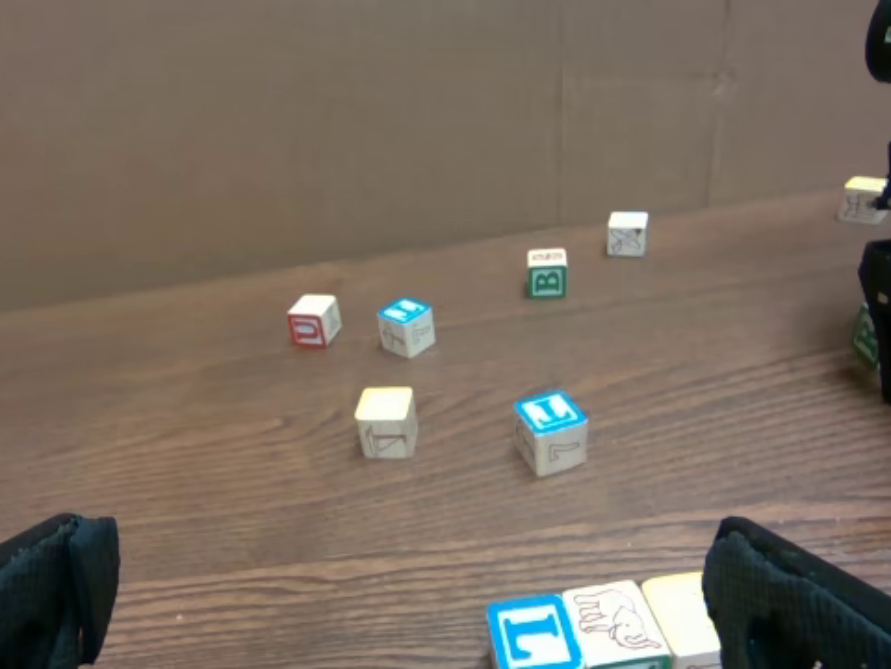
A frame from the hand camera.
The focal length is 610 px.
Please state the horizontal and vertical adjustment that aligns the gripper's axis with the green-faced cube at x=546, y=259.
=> 0.125 m to the right and 0.082 m down
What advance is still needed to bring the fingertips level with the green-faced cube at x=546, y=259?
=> 0.381 m
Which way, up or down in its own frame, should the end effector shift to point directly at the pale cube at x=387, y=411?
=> down
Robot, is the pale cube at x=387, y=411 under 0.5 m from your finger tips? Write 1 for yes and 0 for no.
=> 1
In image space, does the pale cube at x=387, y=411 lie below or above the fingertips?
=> above
